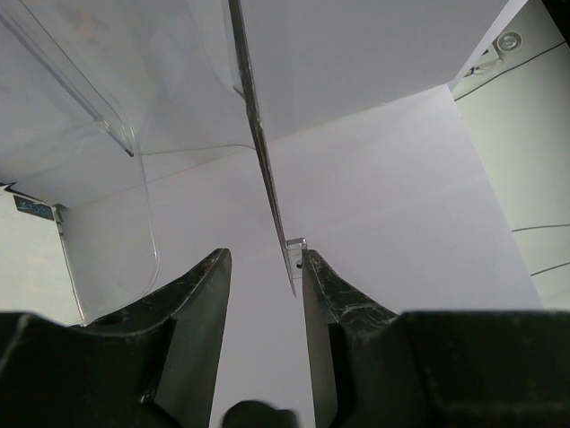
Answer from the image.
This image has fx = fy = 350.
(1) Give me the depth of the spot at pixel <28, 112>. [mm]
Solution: The depth is 478 millimetres.
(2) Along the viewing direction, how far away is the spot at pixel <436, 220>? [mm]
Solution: About 799 millimetres.
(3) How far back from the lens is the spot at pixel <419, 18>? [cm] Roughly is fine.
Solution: About 59 centimetres from the camera.
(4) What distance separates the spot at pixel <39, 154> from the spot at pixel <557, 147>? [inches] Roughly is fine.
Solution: Around 84 inches.
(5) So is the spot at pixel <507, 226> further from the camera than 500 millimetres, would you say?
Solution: yes
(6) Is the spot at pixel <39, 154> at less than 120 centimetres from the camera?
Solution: yes
